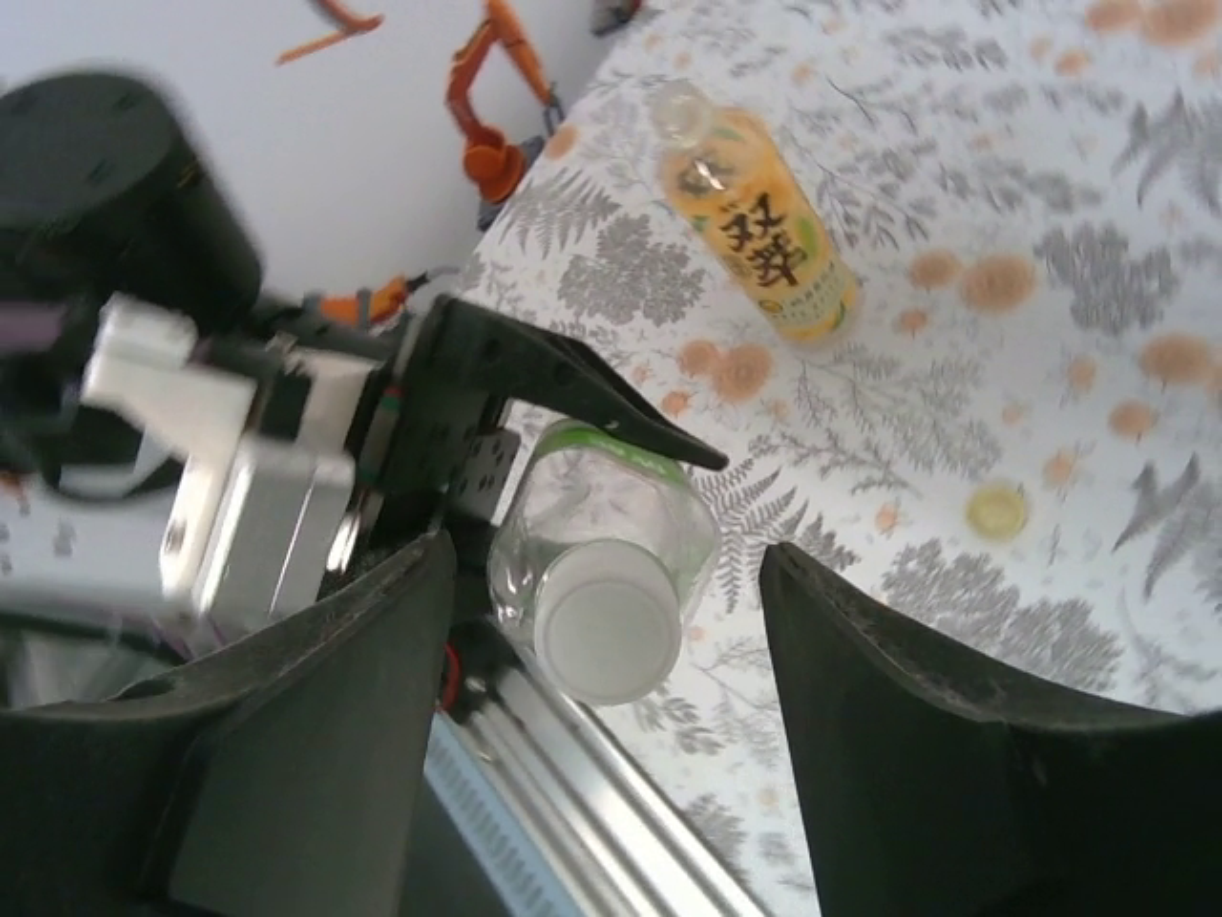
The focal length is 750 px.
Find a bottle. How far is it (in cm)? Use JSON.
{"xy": [728, 180], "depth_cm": 38.0}
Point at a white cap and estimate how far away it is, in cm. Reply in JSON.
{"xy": [608, 629], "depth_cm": 16.0}
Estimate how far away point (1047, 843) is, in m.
0.057
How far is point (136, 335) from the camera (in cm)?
14.5
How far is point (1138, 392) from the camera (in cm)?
40.0
